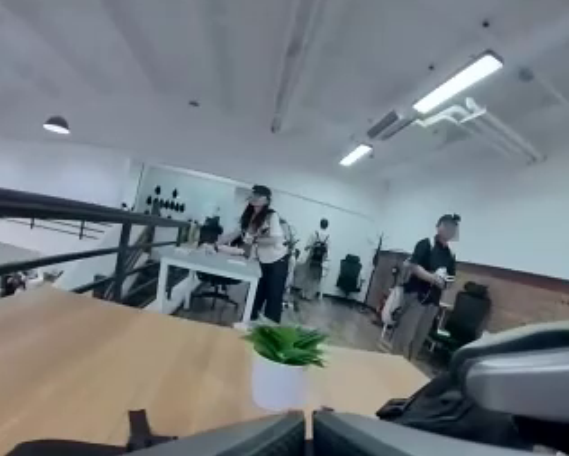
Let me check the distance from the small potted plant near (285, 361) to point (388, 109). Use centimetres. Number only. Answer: 430.4
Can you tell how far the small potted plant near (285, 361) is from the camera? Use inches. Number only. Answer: 15.2
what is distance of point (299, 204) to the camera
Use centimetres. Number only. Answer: 585.1
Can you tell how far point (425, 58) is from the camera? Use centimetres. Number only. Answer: 264.9
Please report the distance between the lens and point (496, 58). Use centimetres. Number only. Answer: 166.5
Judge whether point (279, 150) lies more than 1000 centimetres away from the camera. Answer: No
